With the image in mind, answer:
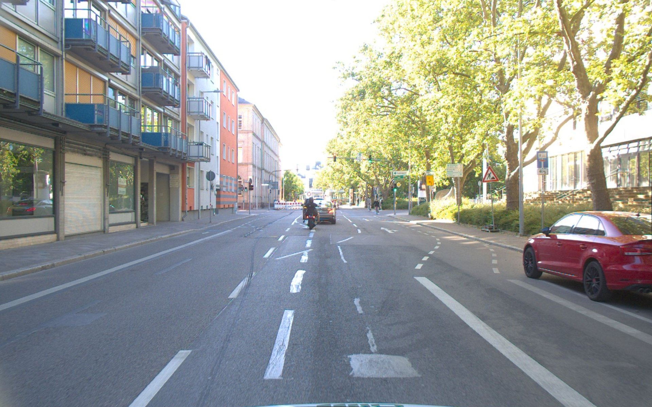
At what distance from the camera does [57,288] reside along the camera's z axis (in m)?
9.92

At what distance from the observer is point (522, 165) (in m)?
26.4

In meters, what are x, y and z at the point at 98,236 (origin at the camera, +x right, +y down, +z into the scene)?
(-9.02, 1.36, 21.24)

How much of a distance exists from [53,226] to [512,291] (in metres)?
15.1

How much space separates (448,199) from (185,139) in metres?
19.1

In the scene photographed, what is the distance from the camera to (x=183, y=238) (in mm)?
22498

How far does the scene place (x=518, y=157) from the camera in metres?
27.0

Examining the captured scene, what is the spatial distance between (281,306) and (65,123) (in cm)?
1209

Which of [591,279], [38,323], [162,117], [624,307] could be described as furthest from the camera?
[162,117]

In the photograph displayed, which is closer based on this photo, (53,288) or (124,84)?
(53,288)

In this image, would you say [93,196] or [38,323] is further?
[93,196]

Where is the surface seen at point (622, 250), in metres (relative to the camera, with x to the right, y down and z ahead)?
(4.51, 0.74, 8.48)

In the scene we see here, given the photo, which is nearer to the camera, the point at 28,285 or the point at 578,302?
the point at 578,302

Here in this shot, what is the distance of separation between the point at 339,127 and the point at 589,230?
39016 mm

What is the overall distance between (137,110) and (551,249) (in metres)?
21.6

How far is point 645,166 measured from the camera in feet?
143

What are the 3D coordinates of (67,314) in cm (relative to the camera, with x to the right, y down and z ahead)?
(-368, 152, 765)

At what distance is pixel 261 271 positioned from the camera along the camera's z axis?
1184 centimetres

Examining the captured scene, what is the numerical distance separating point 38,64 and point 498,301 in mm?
12846

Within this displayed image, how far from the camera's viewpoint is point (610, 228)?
8.96 meters

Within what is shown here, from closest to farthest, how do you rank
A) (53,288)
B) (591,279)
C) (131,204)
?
(591,279), (53,288), (131,204)

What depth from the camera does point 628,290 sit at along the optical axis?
29.0 feet

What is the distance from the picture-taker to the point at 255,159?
77536mm
